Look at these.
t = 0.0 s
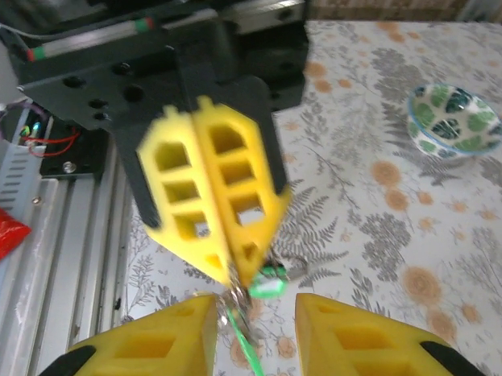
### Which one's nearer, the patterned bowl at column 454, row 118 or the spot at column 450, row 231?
The spot at column 450, row 231 sits closer.

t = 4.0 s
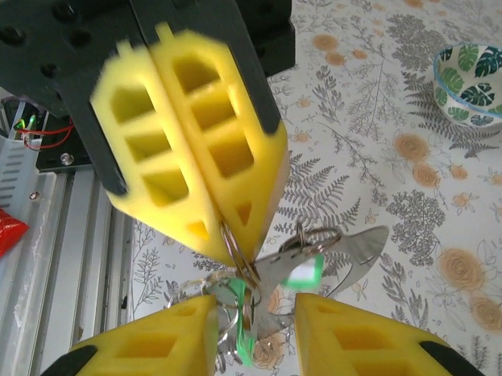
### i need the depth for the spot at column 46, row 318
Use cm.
The camera is 27.0 cm from the spot at column 46, row 318.

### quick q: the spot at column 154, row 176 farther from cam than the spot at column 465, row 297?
No

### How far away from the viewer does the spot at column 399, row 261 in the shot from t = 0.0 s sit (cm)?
Looks like 34.8 cm.

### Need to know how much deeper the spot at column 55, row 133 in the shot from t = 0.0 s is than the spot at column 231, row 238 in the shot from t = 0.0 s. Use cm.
Around 28.8 cm, I think.

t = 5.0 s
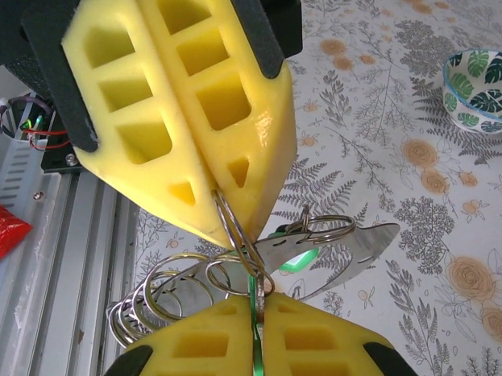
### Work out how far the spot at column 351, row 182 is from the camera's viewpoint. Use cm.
Approximately 34.2 cm.

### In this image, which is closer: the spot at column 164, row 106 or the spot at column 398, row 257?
The spot at column 164, row 106, it seems.

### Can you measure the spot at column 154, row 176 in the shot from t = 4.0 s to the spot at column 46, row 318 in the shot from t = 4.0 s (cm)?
They're about 26.6 cm apart.

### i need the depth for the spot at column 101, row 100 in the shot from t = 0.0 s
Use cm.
11.5 cm.

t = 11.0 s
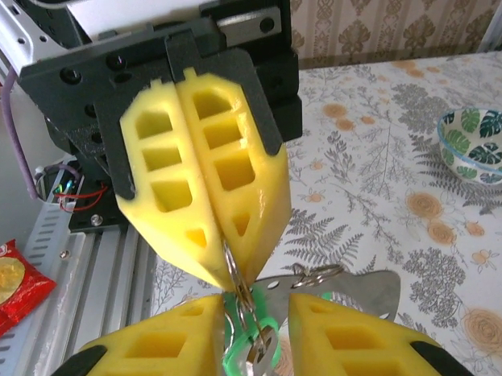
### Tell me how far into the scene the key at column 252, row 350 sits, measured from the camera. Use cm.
The key at column 252, row 350 sits about 10.3 cm away.

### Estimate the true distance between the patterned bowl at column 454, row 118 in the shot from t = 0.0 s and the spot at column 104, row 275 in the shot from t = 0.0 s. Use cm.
That's roughly 49.7 cm.

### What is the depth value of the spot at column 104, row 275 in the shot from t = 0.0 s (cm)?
Depth: 32.0 cm.

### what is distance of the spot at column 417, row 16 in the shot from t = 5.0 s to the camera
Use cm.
About 51.9 cm from the camera.

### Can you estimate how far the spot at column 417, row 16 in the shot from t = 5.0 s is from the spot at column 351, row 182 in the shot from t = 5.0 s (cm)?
They're about 37.1 cm apart.

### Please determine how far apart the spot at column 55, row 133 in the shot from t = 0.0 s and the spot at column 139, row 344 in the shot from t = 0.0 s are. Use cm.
They're about 40.5 cm apart.

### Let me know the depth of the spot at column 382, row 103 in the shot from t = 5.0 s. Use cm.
Depth: 40.8 cm.

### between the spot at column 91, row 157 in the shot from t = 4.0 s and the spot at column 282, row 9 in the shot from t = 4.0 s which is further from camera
Probably the spot at column 282, row 9 in the shot from t = 4.0 s.

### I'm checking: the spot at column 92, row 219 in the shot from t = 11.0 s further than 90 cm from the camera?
No

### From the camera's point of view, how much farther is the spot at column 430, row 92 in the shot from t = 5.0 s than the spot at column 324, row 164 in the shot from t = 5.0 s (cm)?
It's 6.5 cm farther away.

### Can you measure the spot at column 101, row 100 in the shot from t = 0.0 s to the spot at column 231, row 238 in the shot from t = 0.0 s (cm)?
Looks like 6.9 cm.

